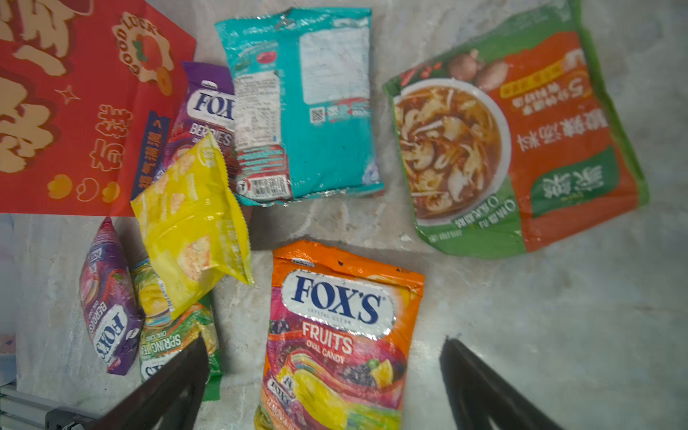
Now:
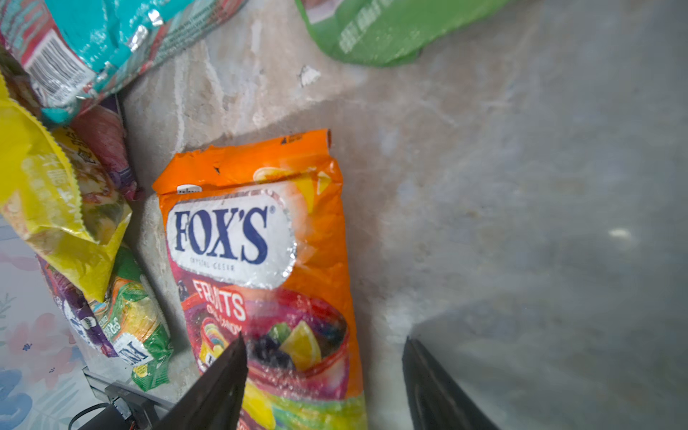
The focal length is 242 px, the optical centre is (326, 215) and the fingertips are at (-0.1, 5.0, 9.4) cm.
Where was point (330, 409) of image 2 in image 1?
[388, 415]
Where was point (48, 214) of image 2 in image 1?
[224, 259]
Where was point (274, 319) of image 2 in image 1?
[371, 356]
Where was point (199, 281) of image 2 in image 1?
[310, 324]
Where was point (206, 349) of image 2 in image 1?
[285, 372]
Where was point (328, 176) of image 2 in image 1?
[416, 292]
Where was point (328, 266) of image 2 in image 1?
[407, 334]
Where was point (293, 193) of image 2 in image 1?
[398, 294]
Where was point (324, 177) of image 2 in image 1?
[414, 292]
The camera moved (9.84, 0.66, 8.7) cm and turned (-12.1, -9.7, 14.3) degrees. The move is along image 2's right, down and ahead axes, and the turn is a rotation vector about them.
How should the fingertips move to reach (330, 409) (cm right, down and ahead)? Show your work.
In image 1: (388, 415)
Lens distortion: small
Corrected for the turn = (388, 415) rotated by (12.1, 9.7, -14.3) degrees = (462, 328)
Disparity in x = 462 - 330 = 132 px
Pixels from centre = 462 - 326 = 136 px
Depth = (focal length · move right - pixels from centre · move ahead) / disparity = (242 · 9.84 - 136 · 8.7) / 132 = (2381.28 - 1183.2) / 132 = 1198.08 / 132 = 9.1 cm
Right of the camera ≈ 0.2 cm
Down from the camera ≈ 6.9 cm
From the fingertips = (right, down, depth) - fingertips = (0.2, 6.9, 9.1) - (-0.1, 5.0, 9.4) = (0.3, 1.9, -0.3) cm
Between the fingers? maybe
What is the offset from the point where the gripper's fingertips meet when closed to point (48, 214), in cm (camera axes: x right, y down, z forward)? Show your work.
In image 1: (224, 259)
Lens distortion: small
Corrected for the turn = (224, 259) rotated by (12.1, 9.7, -14.3) degrees = (278, 224)
Disparity in x = 278 - 48 = 230 px
Pixels from centre = 278 - 326 = -48 px
Depth = (focal length · move right - pixels from centre · move ahead) / disparity = (242 · 9.84 - (-48) · 8.7) / 230 = (2381.28 - (-417.6)) / 230 = 2798.88 / 230 = 12.2 cm
Right of the camera = (x - centre x) · depth / focal length = (48 - 326) · 12.2 / 242 = -14.0 cm
Down from the camera = (y - centre y) · depth / focal length = (214 - 215) · 12.2 / 242 = -0.1 cm
From the fingertips = (right, down, depth) - fingertips = (-14.0, -0.1, 12.2) - (-0.1, 5.0, 9.4) = (-13.9, -5.1, 2.8) cm
Between the fingers? no
